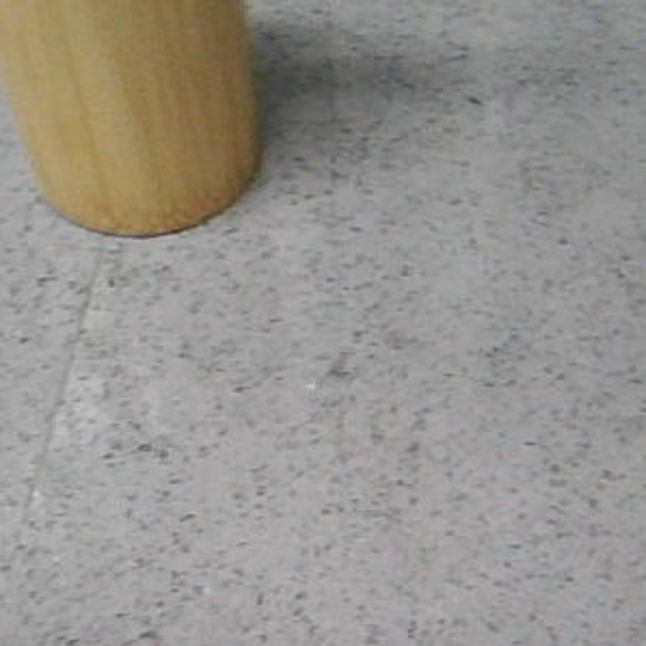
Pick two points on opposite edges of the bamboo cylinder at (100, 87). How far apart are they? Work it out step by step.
Actual size ≈ 7.5 cm
Edges: (7, 96), (250, 74)
Apparent size = √((250 - 7)² + (96 - 74)²) = 244 px
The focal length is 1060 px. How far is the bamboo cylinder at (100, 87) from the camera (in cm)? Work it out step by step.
Distance = focal length · actual size / apparent size = 1060 · 7.5 / 244 = 32.6 cm
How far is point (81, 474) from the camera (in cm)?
31.2
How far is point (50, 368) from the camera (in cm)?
33.3
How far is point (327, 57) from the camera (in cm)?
41.2
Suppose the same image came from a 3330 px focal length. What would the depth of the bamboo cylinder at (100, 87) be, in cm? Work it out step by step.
Distance = focal length · actual size / apparent size = 3330 · 7.5 / 244 = 102.4 cm
